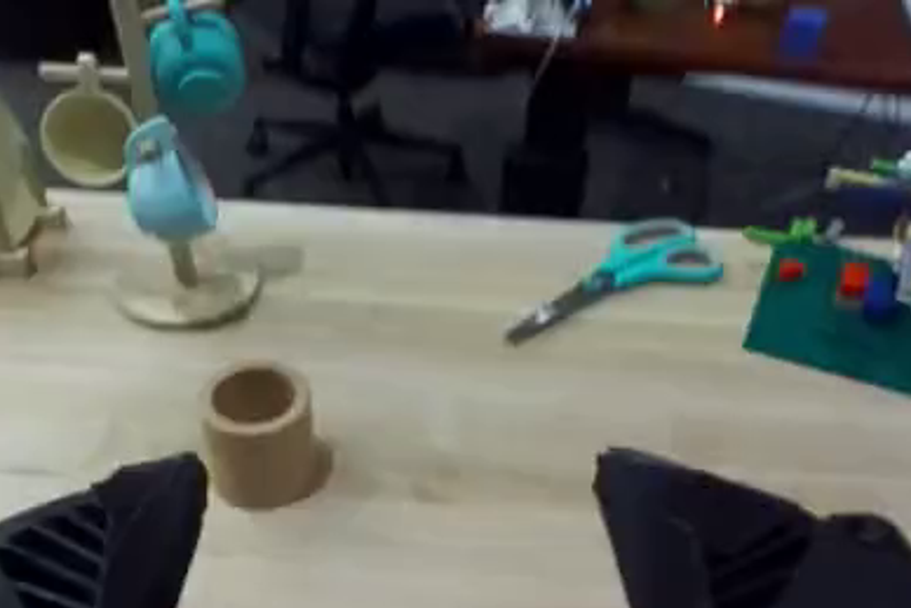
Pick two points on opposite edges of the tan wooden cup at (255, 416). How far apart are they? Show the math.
Actual size ≈ 7.8 cm
Opposite edges: (240, 366), (283, 505)
Size in the image = sqrt((283 - 240)^2 + (505 - 366)^2) = 145 px
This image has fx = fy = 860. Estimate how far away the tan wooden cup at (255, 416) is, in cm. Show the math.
Depth = focal length * actual size / size in the image = 860 * 7.8 / 145 = 46.3 cm
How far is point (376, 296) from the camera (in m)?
0.61
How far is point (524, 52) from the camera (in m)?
1.33
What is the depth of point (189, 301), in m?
0.59
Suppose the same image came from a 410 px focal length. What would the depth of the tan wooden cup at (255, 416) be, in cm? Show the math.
Depth = focal length * actual size / size in the image = 410 * 7.8 / 145 = 22.1 cm
